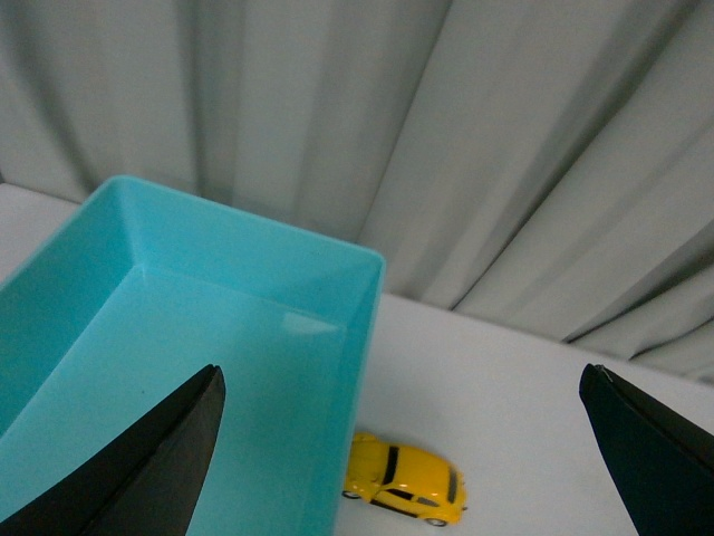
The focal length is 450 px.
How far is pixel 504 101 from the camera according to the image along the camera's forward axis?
306mm

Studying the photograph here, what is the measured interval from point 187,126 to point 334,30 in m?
0.147

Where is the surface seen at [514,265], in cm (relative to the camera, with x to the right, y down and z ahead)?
(14.9, -0.9, 41.8)

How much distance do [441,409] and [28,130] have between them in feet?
1.502

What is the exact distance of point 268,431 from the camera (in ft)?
1.213

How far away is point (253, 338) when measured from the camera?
0.423 meters

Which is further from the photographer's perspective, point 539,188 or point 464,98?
point 539,188

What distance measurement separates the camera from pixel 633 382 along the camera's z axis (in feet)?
1.671

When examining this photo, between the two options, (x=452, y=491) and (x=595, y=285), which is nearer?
(x=452, y=491)

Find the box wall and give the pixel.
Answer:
(355, 369)

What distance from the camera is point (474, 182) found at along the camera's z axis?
0.363 metres

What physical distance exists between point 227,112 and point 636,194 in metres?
0.326

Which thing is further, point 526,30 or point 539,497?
point 539,497

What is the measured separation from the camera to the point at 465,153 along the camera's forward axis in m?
0.342

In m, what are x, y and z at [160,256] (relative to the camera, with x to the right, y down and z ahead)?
(-0.190, -0.017, 0.428)

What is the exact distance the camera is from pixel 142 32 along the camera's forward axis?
1.009ft

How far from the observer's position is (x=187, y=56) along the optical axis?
12.76 inches
